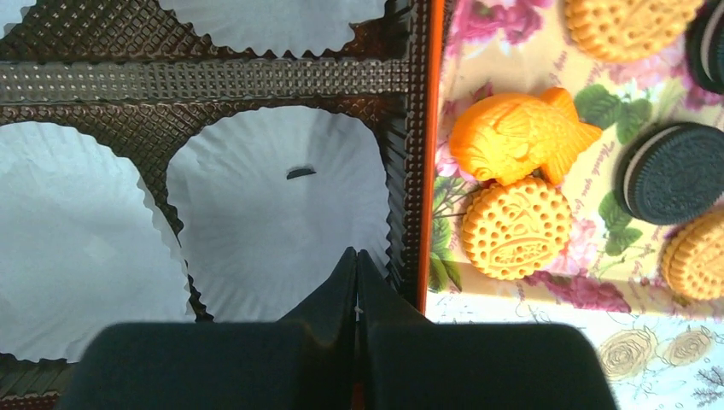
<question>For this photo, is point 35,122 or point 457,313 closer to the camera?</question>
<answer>Point 35,122.</answer>
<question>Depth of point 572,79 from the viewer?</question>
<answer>14.7 cm.</answer>
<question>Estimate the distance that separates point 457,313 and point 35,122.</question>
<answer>18.9 cm.</answer>
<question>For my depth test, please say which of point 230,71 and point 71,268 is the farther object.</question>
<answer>Point 71,268.</answer>
